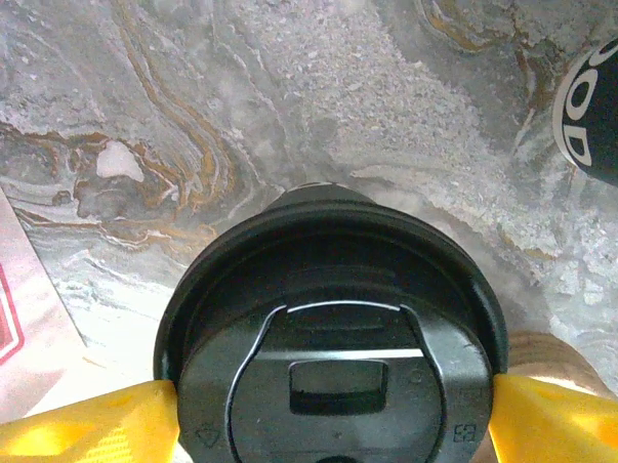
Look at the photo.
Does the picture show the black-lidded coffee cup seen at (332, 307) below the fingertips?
No.
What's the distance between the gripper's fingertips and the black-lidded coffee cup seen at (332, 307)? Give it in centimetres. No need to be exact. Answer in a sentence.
From the end effector fingertips to the black-lidded coffee cup seen at (332, 307) it is 3cm.
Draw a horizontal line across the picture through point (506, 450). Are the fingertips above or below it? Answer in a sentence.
In the picture, the fingertips are above point (506, 450).
